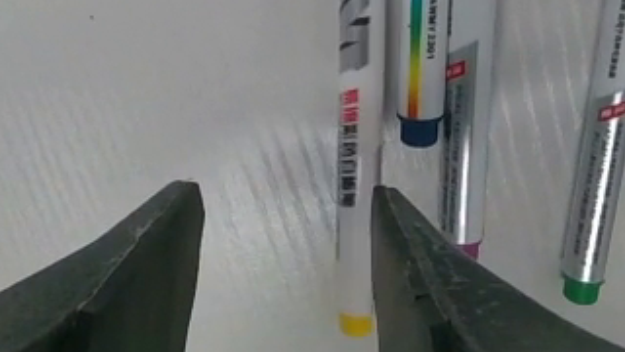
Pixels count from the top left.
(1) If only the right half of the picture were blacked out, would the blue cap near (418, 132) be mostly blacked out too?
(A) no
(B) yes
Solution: B
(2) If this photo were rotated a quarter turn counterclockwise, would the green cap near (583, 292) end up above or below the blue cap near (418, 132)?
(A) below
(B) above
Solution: B
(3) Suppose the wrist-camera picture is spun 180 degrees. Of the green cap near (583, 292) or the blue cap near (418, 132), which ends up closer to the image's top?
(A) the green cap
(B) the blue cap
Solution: A
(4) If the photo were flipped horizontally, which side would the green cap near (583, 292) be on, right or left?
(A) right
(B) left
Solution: B
